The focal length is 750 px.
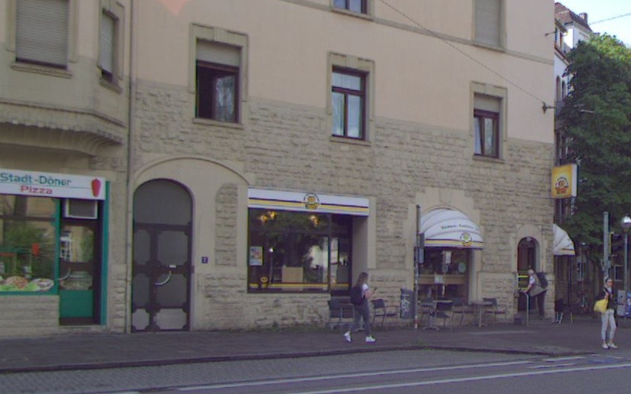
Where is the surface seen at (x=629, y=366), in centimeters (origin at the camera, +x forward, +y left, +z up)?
(1264, -559, -288)

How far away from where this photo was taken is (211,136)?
19674 millimetres

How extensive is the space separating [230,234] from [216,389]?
8.92m

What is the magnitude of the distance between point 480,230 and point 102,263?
1136 cm

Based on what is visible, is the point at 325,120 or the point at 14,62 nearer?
the point at 14,62

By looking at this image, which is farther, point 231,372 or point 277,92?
point 277,92

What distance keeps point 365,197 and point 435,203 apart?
8.47 ft

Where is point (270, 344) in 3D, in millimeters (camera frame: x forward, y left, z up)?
(15767, 896, -2961)

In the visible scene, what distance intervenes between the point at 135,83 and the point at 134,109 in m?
0.59

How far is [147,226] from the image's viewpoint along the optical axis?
62.1ft

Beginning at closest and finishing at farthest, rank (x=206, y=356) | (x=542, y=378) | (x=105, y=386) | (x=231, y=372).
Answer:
(x=542, y=378) < (x=105, y=386) < (x=231, y=372) < (x=206, y=356)

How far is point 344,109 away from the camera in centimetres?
2187

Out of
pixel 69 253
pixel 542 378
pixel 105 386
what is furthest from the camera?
pixel 69 253

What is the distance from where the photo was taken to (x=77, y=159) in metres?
18.1

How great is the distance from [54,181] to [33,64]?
2435 millimetres

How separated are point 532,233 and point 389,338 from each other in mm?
9195

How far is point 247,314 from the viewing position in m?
19.6

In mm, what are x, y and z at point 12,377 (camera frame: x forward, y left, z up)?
(12451, 4697, -2747)

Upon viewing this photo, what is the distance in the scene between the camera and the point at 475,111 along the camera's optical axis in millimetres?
24266

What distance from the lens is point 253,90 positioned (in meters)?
20.3

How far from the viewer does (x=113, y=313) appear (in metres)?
18.1

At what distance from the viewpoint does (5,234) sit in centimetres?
2086

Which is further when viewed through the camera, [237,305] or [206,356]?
[237,305]
